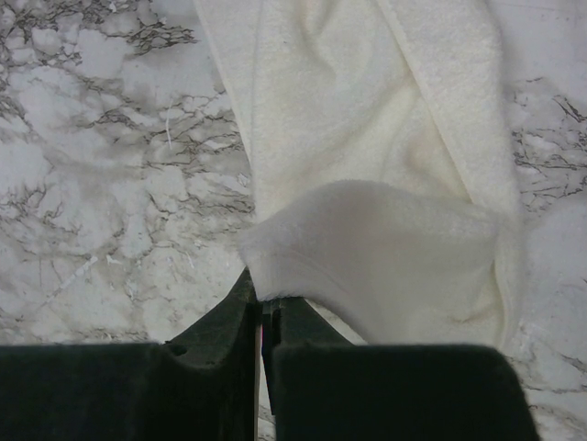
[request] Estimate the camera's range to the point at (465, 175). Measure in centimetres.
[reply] It's 24.9 cm away.
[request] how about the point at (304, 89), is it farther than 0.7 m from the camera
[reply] Nope
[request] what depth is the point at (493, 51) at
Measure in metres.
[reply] It's about 0.239 m away.
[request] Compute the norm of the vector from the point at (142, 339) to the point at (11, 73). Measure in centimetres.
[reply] About 29.3 cm, straight-line.
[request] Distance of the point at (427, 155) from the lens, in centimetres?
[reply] The point at (427, 155) sits about 25.8 cm away.
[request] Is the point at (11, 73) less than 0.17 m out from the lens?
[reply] Nope
